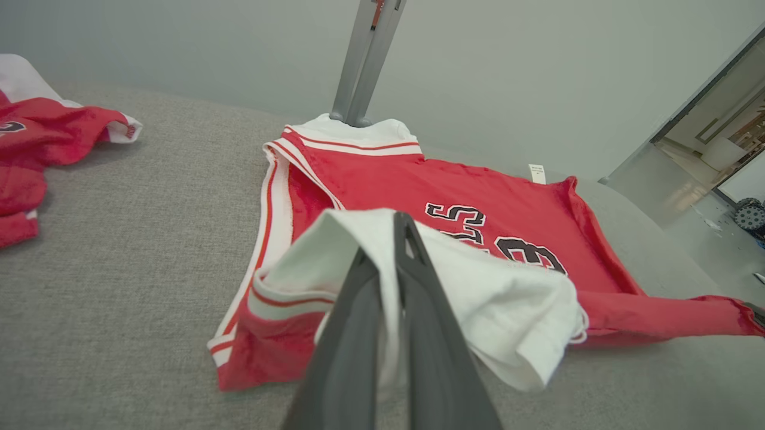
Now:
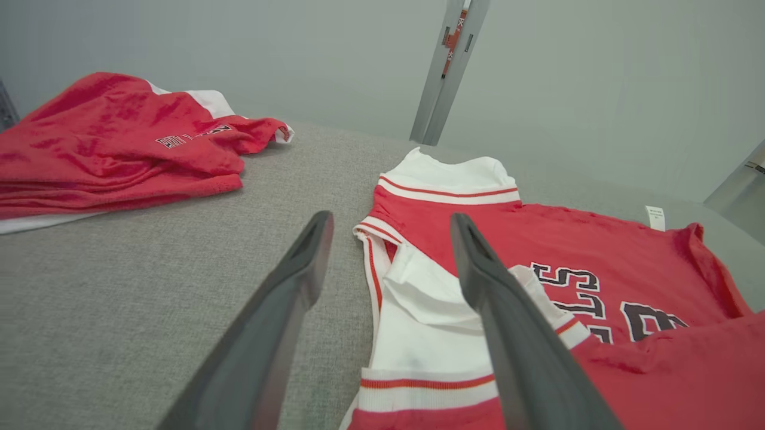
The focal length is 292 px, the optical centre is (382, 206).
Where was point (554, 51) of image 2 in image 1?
[492, 15]
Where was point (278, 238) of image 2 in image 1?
[93, 327]
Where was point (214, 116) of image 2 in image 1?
[11, 98]
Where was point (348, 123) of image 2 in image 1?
[255, 86]
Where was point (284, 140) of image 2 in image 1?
[127, 136]
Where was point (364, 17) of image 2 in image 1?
out of view
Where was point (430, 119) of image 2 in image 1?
[356, 85]
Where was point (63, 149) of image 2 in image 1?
out of view
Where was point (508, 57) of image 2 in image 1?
[443, 18]
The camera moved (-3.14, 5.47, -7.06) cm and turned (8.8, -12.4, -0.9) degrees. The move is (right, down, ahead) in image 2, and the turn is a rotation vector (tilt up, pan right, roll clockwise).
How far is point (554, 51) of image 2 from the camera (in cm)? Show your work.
In image 1: (492, 15)
Lens distortion: small
Corrected for the turn = (492, 15) rotated by (-8.8, 12.4, 0.9) degrees = (561, 59)
Shift in y = 59 - 51 = 8 px, too small to triangulate
Estimated depth ≈ 62.8 cm
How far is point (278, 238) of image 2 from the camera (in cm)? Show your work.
In image 1: (93, 327)
Lens distortion: too large to triangulate
Estimated depth ≈ 22.2 cm
